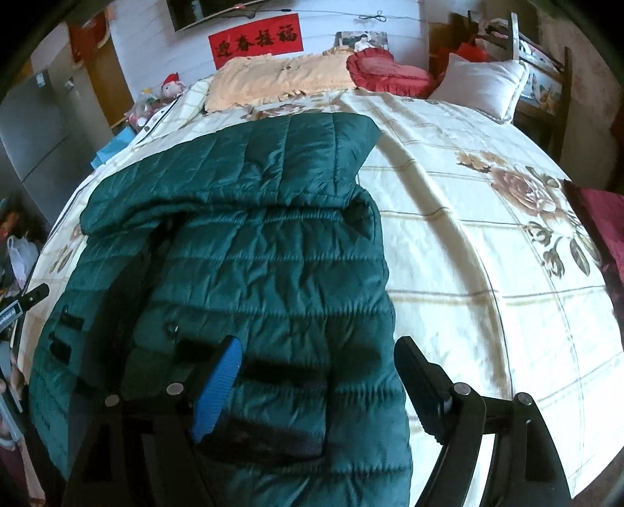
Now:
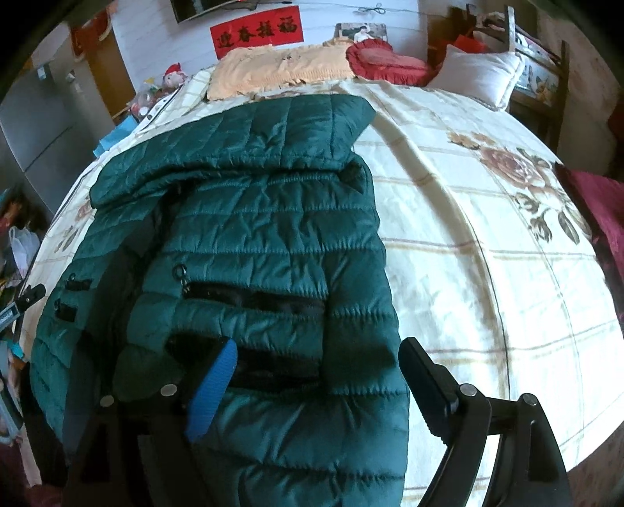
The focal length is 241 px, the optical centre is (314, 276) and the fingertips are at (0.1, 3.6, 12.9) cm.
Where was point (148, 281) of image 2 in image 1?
[140, 334]
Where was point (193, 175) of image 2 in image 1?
[184, 208]
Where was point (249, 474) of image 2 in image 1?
out of view
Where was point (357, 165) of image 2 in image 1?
[363, 202]
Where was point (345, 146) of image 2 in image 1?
[350, 177]
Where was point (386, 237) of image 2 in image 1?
[395, 289]
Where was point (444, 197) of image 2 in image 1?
[457, 237]
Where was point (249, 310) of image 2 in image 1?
[246, 381]
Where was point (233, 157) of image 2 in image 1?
[225, 192]
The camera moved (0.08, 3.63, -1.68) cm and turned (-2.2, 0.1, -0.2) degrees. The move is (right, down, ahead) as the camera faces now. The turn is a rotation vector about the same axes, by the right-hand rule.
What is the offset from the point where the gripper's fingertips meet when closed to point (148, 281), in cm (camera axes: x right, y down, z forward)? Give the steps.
Same point in image 1: (140, 334)
Lens distortion: too large to triangulate
Depth ≈ 16.8 cm
Right of the camera ≈ -13.9 cm
Down from the camera ≈ 0.4 cm
From the fingertips = (right, down, depth) - fingertips = (-13.9, 0.4, 16.8) - (0.1, 3.6, 12.9) = (-14.0, -3.2, 3.9) cm
Would the fingertips close on that exact spot? no
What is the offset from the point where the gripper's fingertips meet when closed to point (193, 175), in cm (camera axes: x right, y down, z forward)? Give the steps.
Same point in image 1: (184, 208)
Lens distortion: too large to triangulate
Depth ≈ 23.7 cm
Right of the camera ≈ -14.0 cm
Down from the camera ≈ -11.8 cm
From the fingertips = (right, down, depth) - fingertips = (-14.0, -11.8, 23.7) - (0.1, 3.6, 12.9) = (-14.1, -15.4, 10.8) cm
Would the fingertips close on that exact spot? no
